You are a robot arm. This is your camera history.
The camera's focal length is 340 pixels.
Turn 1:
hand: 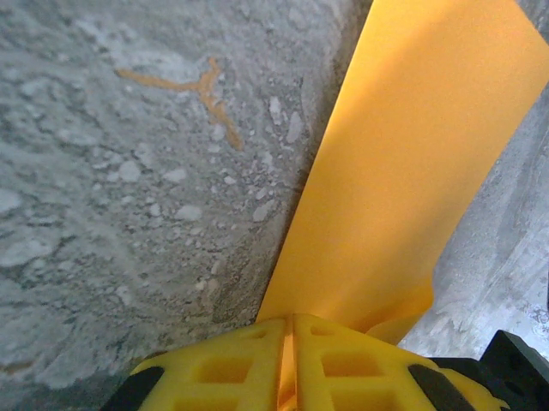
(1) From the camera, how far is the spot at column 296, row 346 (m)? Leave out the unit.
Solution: 0.072
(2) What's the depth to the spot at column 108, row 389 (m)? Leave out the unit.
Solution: 0.064
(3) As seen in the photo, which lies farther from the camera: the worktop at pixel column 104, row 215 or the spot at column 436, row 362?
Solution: spot at column 436, row 362
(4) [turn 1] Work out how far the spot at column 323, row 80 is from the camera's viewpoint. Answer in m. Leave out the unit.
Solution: 0.060
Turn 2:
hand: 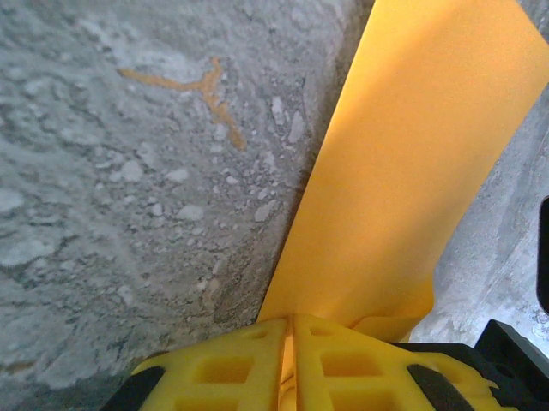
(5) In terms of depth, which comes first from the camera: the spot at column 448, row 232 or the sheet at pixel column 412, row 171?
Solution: sheet at pixel column 412, row 171
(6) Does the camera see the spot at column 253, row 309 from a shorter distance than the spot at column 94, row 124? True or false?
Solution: False.
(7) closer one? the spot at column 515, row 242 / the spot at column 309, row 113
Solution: spot at column 309, row 113
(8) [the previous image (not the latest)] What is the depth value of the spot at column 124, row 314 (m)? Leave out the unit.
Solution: 0.058
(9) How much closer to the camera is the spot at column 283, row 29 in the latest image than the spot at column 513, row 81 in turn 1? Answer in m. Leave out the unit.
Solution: 0.048
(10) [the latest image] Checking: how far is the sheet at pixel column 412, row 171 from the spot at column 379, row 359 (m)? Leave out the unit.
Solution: 0.050
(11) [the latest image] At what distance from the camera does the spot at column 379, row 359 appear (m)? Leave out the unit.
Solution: 0.065
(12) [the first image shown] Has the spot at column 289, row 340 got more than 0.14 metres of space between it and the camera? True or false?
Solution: False.
